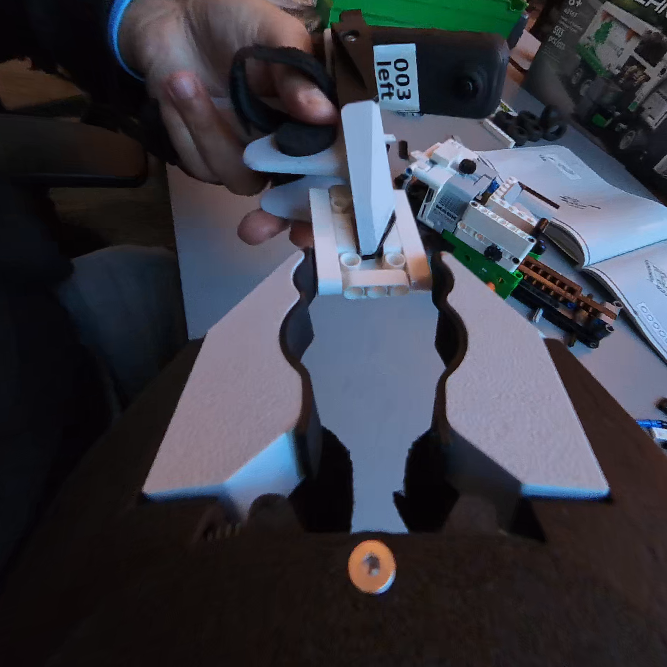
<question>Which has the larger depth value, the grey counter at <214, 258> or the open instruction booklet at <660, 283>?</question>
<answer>open instruction booklet</answer>
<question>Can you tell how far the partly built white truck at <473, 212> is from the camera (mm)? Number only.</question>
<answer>272</answer>
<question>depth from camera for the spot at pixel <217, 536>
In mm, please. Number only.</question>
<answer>67</answer>
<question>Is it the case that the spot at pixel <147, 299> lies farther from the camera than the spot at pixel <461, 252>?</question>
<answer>Yes.</answer>
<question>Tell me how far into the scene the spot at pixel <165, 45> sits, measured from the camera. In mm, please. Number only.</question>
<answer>199</answer>
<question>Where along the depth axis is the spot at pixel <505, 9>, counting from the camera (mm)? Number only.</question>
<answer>495</answer>
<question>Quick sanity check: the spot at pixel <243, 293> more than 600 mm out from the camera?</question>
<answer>No.</answer>
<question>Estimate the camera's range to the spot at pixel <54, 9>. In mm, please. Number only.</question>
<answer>216</answer>
